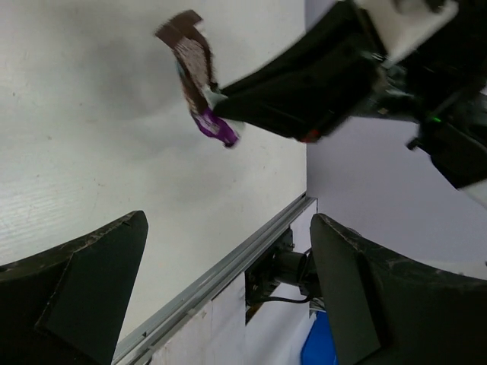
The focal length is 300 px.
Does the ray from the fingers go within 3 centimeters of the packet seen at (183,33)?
Nope.

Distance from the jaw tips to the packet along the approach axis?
12.1 centimeters.

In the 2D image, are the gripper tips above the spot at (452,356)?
Yep.

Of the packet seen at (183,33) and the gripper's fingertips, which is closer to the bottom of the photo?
The gripper's fingertips.

